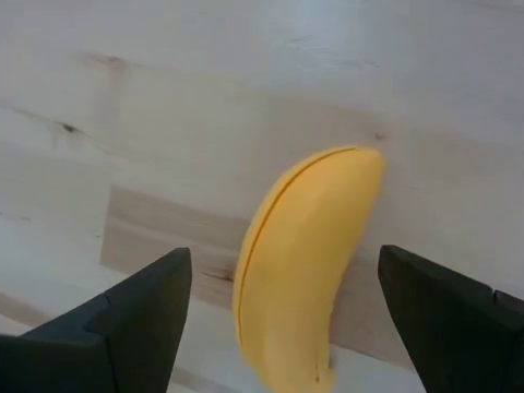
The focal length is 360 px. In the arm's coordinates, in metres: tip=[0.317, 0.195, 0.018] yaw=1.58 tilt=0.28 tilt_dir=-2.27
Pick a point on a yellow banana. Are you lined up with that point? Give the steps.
Yellow banana: at (300, 268)
Spot straight below the gripper: (286, 257)
Error right in the picture ~ 0.005 m
Error up in the picture ~ -0.004 m
Picture right, in the arm's axes = (cos(yaw), sin(yaw)) = (cos(1.58), sin(1.58)) = (-0.009, 1.000)
Picture up, in the arm's axes = (-sin(yaw), cos(yaw)) = (-1.000, -0.009)
Move = error right * picture right + error up * picture up = 0.005 * (-0.009, 1.000) + (-0.004) * (-1.000, -0.009) = (0.004, 0.005) m
Target = tip + move = (0.317, 0.195) + (0.004, 0.005) = (0.321, 0.200) m
Distance to move = sqrt(0.004**2 + 0.005**2) = 0.006 m
Lined up (within 0.02 m)? 0.006 < 0.02, so yes
